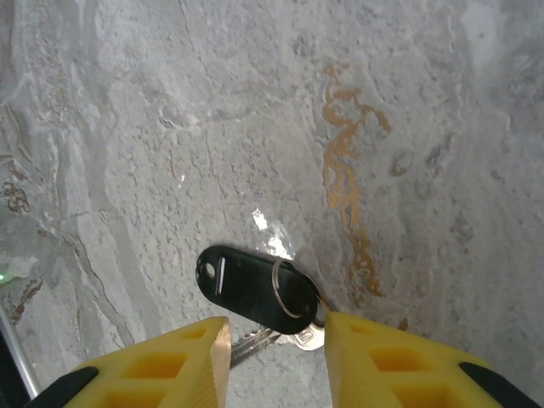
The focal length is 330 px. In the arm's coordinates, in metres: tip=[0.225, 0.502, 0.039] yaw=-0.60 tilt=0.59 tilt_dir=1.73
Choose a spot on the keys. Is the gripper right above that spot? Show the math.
Keys: pixel (253, 344)
Where the gripper would land: (296, 313)
Offset right in the image ≈ -0.020 m
Offset up in the image ≈ -0.016 m
Image right, in the arm's axes = (cos(yaw), sin(yaw)) = (cos(-0.60), sin(-0.60)) = (0.825, -0.565)
Image up, in the arm's axes = (-sin(yaw), cos(yaw)) = (0.565, 0.825)
Move = offset right * image right + offset up * image up = -0.020 * (0.825, -0.565) + (-0.016) * (0.565, 0.825) = (-0.026, -0.002) m
Target = tip + move = (0.225, 0.502) + (-0.026, -0.002) = (0.199, 0.500) m
Length of the move = sqrt((-0.026)^2 + (-0.002)^2) = 0.026 m
Lined up (within 0.02 m)? 0.026 >= 0.02, so no
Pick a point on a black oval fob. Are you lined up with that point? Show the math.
Black oval fob: pixel (242, 283)
Where the gripper would land: (296, 313)
Offset right in the image ≈ -0.021 m
Offset up in the image ≈ 0.008 m
Image right, in the arm's axes = (cos(yaw), sin(yaw)) = (cos(-0.60), sin(-0.60)) = (0.825, -0.565)
Image up, in the arm's axes = (-sin(yaw), cos(yaw)) = (0.565, 0.825)
Move = offset right * image right + offset up * image up = -0.021 * (0.825, -0.565) + 0.008 * (0.565, 0.825) = (-0.013, 0.018) m
Target = tip + move = (0.225, 0.502) + (-0.013, 0.018) = (0.212, 0.520) m
Length of the move = sqrt((-0.013)^2 + 0.018^2) = 0.022 m
Lined up (within 0.02 m)? 0.022 >= 0.02, so no
